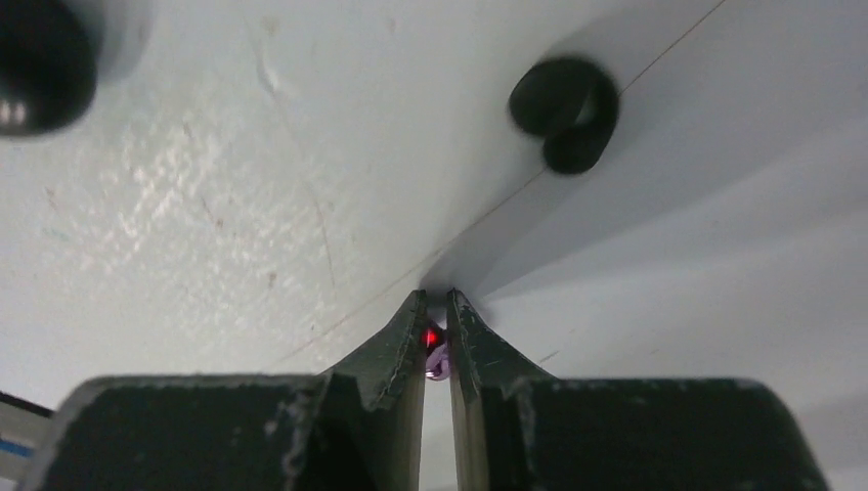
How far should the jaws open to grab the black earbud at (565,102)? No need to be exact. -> My estimate is 20 mm.
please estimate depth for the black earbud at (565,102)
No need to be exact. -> That's 90 mm.
